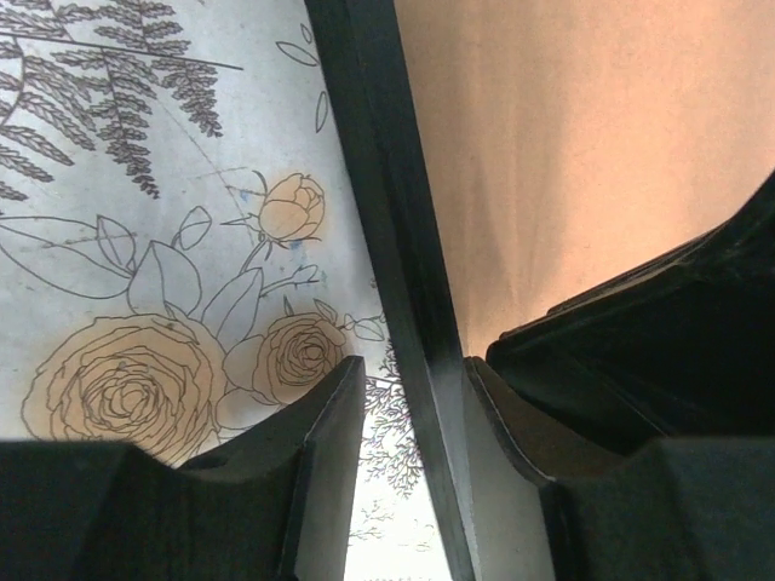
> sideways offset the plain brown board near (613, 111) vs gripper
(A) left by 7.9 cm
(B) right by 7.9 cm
(B) right by 7.9 cm
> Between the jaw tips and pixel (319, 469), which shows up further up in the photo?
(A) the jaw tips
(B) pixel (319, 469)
(A) the jaw tips
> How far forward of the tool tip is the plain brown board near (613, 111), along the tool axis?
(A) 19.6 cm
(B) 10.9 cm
(B) 10.9 cm
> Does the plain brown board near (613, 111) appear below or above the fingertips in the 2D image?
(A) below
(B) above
(B) above
